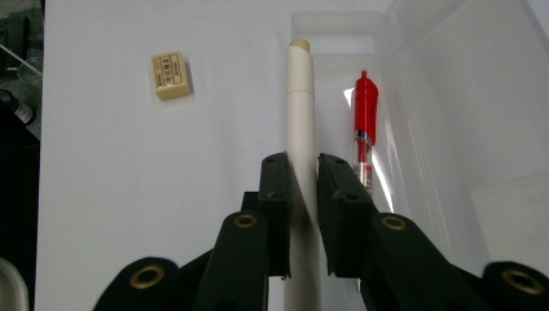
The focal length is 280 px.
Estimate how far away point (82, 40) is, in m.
0.230
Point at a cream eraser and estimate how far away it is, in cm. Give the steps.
Position in the image: (172, 87)
Edges: (164, 53), (174, 97)
Span in the image = √((174 − 164)² + (97 − 53)²) = 45 px
Real span ≈ 3.4 cm
Depth = focal length × real span ÷ span in the image = 280 × 3.4 ÷ 45 = 21.2 cm
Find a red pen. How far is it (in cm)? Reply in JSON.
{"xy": [364, 87], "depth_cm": 19.9}
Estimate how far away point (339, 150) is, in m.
0.192
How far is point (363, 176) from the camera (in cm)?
17.3
